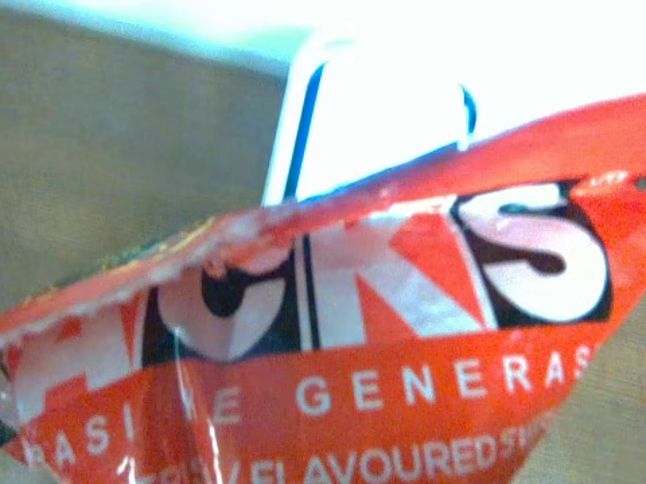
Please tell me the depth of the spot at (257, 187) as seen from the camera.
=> The spot at (257, 187) sits about 0.261 metres away.
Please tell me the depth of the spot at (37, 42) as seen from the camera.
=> The spot at (37, 42) sits about 0.275 metres away.
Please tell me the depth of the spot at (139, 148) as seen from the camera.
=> The spot at (139, 148) sits about 0.262 metres away.
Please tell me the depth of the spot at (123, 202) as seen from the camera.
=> The spot at (123, 202) sits about 0.253 metres away.
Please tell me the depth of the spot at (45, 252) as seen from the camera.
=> The spot at (45, 252) sits about 0.242 metres away.
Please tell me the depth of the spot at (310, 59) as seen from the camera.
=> The spot at (310, 59) sits about 0.186 metres away.
